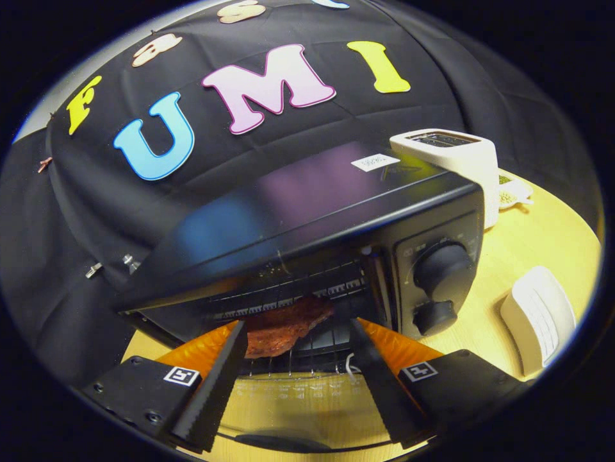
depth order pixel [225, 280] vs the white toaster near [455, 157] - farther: The white toaster near [455, 157]
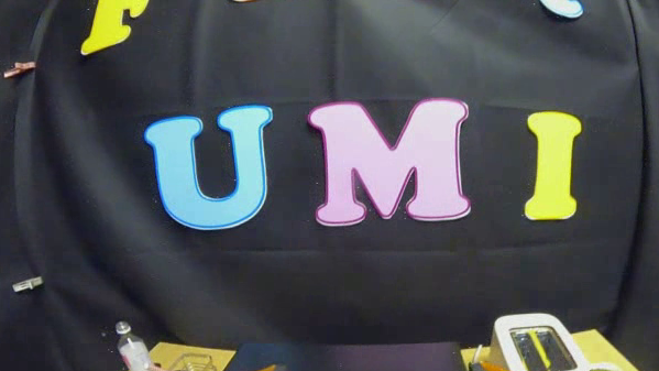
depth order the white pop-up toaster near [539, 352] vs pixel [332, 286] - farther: Pixel [332, 286]
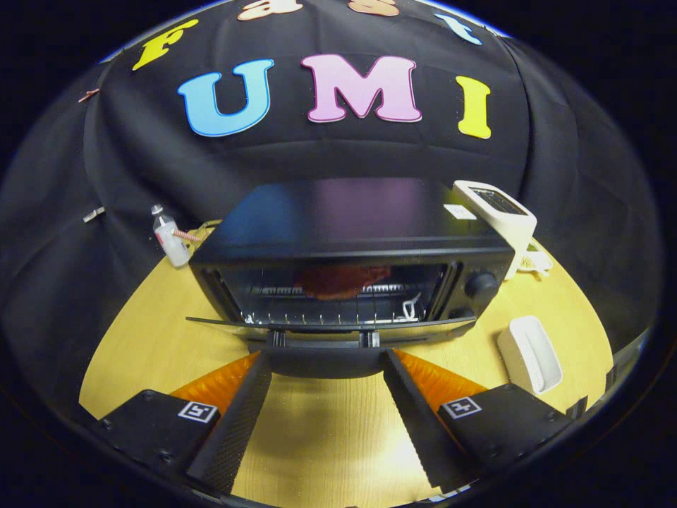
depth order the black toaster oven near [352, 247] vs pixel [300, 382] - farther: Pixel [300, 382]
